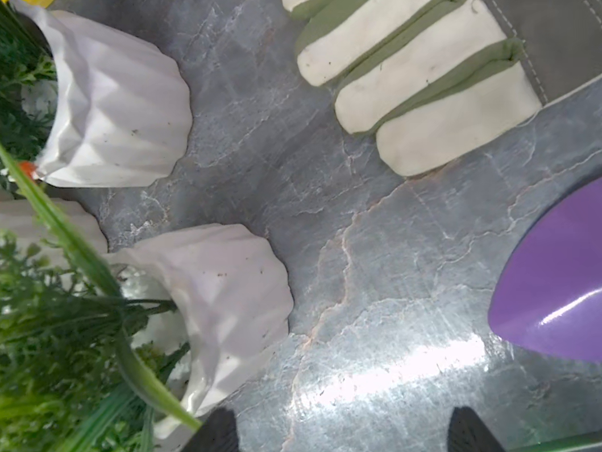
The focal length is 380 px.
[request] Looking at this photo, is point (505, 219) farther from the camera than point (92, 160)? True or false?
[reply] false
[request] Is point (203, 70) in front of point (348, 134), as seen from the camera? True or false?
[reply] false
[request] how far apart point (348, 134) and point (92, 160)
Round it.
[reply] It comes to 14 centimeters.
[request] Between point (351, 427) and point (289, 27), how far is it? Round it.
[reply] That's roughly 23 centimeters.
